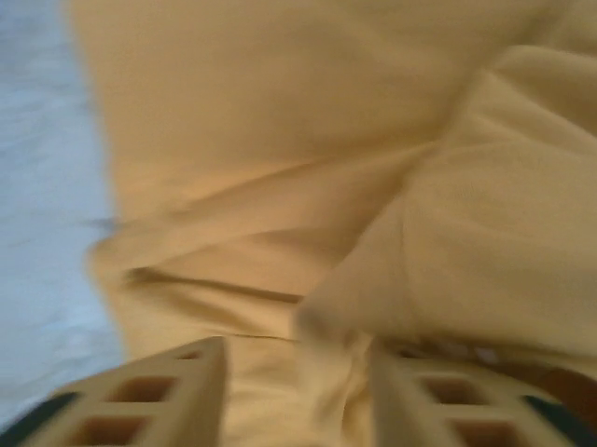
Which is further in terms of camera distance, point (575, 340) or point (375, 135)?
point (375, 135)

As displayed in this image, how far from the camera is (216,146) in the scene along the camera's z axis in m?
0.178

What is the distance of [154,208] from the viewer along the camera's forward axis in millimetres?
194

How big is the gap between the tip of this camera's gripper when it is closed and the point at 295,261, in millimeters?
89

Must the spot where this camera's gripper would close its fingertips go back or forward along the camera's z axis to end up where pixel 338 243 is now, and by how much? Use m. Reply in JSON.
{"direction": "forward", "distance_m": 0.080}

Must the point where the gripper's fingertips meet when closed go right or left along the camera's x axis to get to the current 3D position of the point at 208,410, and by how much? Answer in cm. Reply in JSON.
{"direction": "left", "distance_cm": 1.9}

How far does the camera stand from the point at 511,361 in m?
0.072

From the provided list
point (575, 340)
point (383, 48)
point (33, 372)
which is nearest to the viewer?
point (575, 340)

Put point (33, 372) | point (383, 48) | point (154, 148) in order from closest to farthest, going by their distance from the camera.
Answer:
point (383, 48)
point (154, 148)
point (33, 372)

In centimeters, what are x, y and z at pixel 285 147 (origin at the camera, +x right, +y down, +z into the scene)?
(-0.5, -3.4, 17.0)

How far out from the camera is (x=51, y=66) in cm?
18.9

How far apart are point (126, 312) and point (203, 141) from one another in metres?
0.114

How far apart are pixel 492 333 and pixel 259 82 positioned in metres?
0.138

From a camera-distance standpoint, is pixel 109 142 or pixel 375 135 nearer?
pixel 375 135

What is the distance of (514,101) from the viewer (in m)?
0.120

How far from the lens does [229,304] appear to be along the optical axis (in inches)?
7.72

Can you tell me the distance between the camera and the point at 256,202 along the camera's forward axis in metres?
0.180

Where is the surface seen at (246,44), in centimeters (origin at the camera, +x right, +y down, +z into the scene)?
(-2.2, -7.9, 16.3)

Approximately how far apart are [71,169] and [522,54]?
219mm

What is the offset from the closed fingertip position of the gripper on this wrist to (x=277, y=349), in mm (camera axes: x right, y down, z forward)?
(-11, 35, 103)

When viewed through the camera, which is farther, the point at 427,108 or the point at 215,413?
the point at 427,108

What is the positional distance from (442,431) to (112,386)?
0.057m

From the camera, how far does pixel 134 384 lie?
2.82 inches

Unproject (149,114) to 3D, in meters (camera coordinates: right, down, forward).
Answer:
(-0.073, -0.054, 0.182)

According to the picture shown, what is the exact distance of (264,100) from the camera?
0.547 ft

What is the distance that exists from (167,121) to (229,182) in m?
0.043

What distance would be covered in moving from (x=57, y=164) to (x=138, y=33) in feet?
0.284
